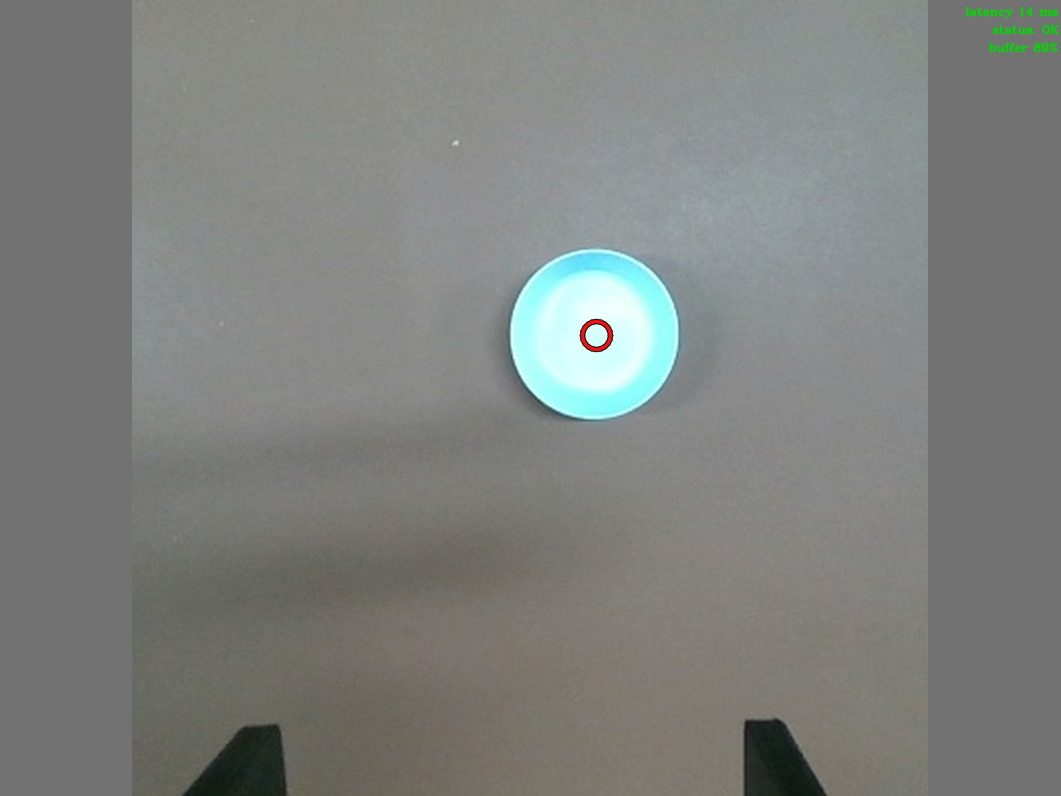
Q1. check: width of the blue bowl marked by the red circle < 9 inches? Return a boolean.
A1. true

